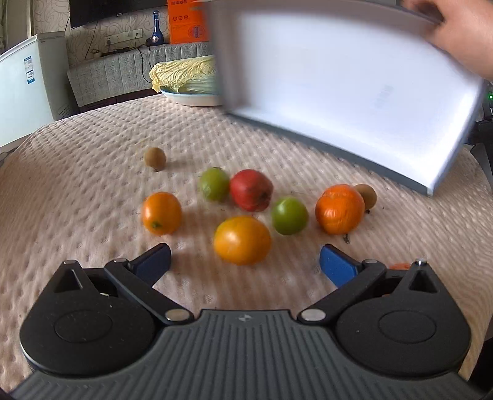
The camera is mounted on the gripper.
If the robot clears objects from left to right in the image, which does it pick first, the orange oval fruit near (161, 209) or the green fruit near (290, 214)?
the orange oval fruit
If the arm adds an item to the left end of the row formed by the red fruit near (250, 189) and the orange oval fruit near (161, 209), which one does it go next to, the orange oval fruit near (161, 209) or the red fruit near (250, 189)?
the orange oval fruit
